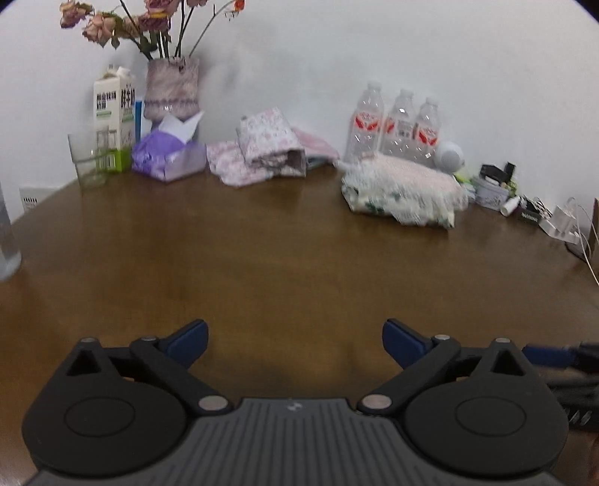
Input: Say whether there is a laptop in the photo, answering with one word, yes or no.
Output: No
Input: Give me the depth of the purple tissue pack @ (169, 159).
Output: I'd estimate 0.440 m.
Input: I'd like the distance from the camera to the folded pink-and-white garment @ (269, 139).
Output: It's roughly 0.505 m from the lens.
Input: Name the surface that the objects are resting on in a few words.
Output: A brown table
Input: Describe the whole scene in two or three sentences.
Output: A brown table stands against a pale wall, with a black gripper in the foreground. Along the back are a vase of dried-looking flowers, a carton, a glass, a purple tissue pack, folded pink-and-white cloth, a plastic-wrapped bundle and three clear bottles with red and white labels. Small items and white cables sit at the right, and the middle of the table is clear.
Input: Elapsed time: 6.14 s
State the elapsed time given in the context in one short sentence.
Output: The elapsed time is 6.14 s.
